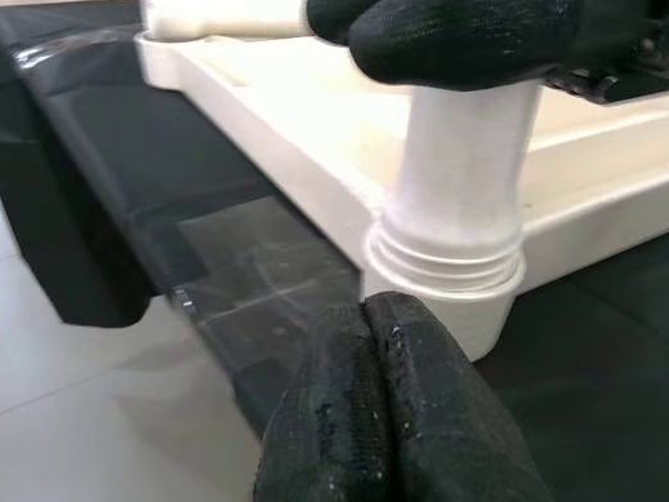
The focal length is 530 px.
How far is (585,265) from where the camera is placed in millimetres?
235

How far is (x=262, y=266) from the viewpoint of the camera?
23.6 cm

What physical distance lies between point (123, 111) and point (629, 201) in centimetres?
32.5

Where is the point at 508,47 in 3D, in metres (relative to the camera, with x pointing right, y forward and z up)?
(0.034, 0.103, 0.039)

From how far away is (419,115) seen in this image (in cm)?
15.1

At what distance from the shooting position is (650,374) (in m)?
0.188

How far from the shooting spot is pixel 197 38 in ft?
1.301

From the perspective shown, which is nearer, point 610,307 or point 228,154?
point 610,307

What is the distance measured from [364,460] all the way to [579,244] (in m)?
0.194

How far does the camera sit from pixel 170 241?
0.249 metres

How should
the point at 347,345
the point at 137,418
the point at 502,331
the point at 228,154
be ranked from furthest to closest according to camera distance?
the point at 137,418, the point at 228,154, the point at 502,331, the point at 347,345

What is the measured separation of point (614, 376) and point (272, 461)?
164mm

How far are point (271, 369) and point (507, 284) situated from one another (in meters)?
0.084

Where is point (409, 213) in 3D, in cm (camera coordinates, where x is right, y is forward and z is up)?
(2.3, 16.3, 1.1)

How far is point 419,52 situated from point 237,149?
0.242 meters

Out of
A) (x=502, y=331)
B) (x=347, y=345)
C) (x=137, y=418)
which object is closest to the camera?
(x=347, y=345)

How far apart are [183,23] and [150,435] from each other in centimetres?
65.3

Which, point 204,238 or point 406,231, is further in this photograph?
point 204,238

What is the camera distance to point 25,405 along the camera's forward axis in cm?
85.8

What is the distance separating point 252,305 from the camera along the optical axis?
214 millimetres

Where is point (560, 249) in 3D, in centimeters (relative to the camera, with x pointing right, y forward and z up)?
(9.2, 21.6, 0.0)

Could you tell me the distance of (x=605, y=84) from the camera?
0.479 feet

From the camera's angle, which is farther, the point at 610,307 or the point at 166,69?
the point at 166,69
